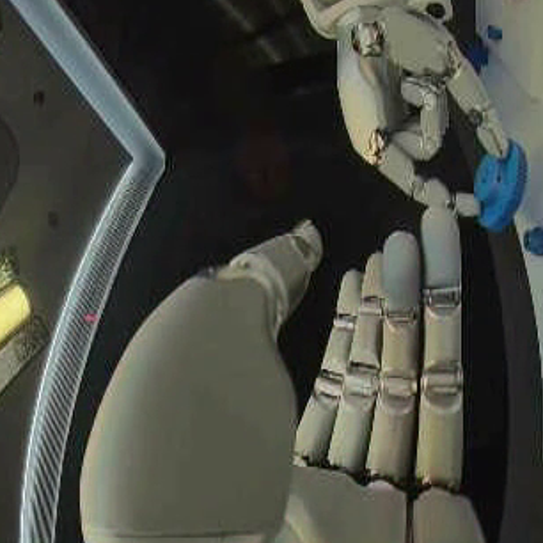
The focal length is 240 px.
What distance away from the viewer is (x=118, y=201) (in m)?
1.402

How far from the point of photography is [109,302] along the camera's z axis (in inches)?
52.05

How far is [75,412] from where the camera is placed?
1121mm

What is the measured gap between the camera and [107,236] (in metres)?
1.355

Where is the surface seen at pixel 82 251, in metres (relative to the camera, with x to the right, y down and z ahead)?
(-1.189, -0.151, 1.240)

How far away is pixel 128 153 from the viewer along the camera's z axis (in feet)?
4.786

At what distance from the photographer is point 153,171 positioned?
159.2 centimetres

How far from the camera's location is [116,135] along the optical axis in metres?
1.364

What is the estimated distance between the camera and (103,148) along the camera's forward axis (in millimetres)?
1309

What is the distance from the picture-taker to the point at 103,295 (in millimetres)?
1337
